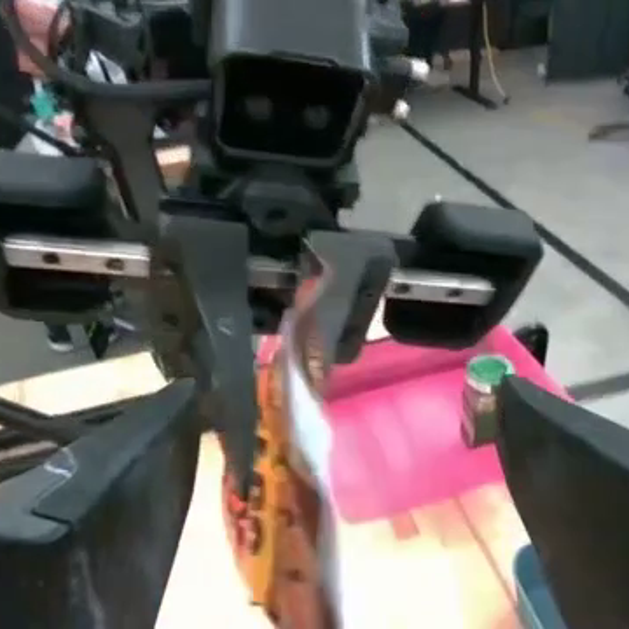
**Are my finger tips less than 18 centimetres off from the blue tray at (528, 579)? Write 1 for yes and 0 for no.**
0

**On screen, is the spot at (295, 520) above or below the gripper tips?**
below

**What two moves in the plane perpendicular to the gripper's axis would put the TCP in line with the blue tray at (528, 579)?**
right 16.1 centimetres / down 29.3 centimetres

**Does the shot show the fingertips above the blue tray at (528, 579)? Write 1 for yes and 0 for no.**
1

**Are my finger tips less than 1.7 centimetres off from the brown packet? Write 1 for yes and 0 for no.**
0

